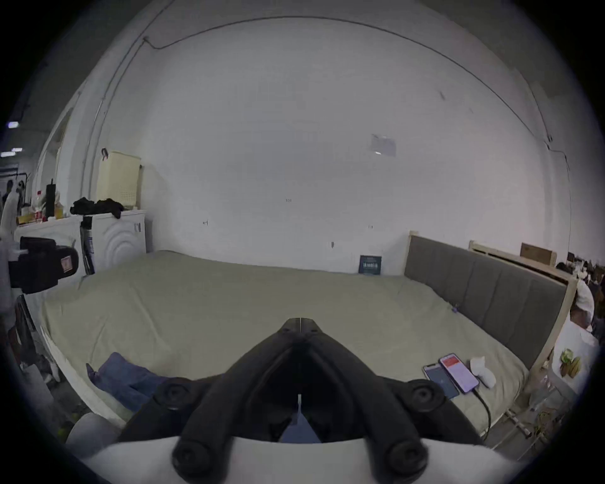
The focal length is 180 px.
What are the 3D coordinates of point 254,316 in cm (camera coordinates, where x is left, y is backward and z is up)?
(17.7, -61.1, -27.1)

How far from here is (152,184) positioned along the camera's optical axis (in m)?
1.207

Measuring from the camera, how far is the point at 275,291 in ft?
2.773

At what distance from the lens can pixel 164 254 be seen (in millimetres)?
1145

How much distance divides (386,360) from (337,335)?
0.610 feet

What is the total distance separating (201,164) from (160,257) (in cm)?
78.3

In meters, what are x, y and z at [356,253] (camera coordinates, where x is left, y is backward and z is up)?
(-0.398, -1.282, -0.078)

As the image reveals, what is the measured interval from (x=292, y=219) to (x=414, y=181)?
39.89 inches

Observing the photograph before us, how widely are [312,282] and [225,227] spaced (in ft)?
2.493

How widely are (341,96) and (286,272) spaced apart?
1.418m

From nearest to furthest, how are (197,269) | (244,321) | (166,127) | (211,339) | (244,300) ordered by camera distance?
(211,339)
(244,321)
(244,300)
(197,269)
(166,127)

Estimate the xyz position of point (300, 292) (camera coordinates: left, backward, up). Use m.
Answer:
(0.012, -0.851, -0.243)

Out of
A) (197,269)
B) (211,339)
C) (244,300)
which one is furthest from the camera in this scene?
(197,269)

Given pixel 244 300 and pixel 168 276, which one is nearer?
pixel 244 300

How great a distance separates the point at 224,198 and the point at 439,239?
5.892 feet

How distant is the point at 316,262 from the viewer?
1.290 m

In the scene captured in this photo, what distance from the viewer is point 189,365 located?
12.79 inches

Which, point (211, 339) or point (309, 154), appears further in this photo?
point (309, 154)

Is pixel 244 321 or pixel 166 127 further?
pixel 166 127

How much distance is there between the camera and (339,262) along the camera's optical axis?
1290 millimetres

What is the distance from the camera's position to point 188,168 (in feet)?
3.922

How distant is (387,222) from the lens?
124.7 cm

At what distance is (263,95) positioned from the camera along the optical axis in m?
1.102
